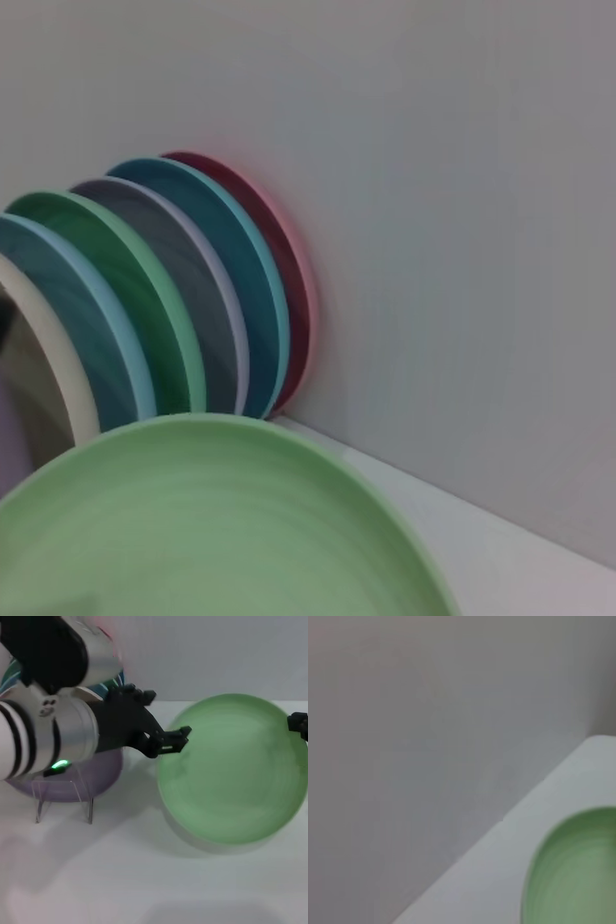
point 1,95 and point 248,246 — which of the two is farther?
point 1,95

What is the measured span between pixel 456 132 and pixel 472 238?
0.184ft

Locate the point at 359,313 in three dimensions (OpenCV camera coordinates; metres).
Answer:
(0.032, 0.003, 0.491)

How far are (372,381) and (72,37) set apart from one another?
0.319m

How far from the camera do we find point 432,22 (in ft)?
1.278

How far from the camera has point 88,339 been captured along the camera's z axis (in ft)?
1.261

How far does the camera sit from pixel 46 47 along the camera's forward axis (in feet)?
1.903

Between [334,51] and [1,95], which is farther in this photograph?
[1,95]

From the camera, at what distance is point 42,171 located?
647 millimetres

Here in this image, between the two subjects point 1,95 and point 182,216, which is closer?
point 182,216

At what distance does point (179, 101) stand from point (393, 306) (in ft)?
0.639

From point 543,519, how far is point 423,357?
115 millimetres

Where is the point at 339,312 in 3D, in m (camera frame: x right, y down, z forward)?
(0.020, 0.002, 0.501)

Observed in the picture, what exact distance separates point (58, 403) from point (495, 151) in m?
0.239

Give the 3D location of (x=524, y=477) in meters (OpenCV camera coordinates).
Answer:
(0.124, 0.097, 0.461)

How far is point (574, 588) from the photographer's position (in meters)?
0.436

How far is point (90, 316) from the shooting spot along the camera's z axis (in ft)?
1.244

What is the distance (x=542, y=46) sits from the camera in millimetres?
362

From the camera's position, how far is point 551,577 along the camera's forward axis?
44.3cm

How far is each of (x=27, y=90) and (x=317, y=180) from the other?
0.281 m

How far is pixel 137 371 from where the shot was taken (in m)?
0.381
